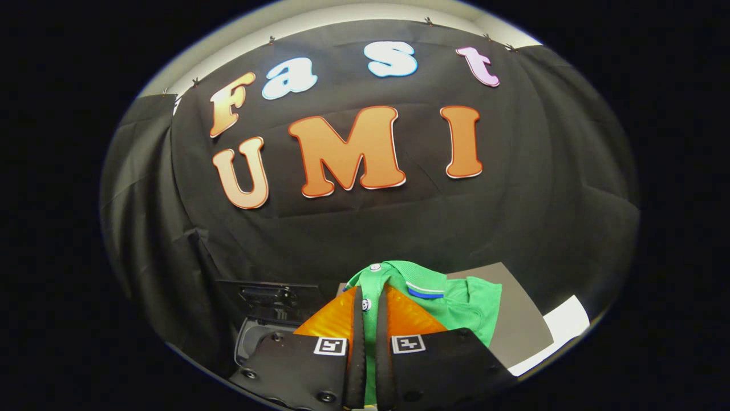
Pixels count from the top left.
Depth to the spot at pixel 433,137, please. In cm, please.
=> 58.4
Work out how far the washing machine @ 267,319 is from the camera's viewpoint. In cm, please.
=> 45.4
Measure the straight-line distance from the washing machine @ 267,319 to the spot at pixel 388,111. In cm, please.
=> 95.0
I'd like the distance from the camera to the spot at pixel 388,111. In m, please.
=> 0.551
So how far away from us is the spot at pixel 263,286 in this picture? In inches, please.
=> 16.0
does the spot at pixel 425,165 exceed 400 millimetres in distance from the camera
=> yes
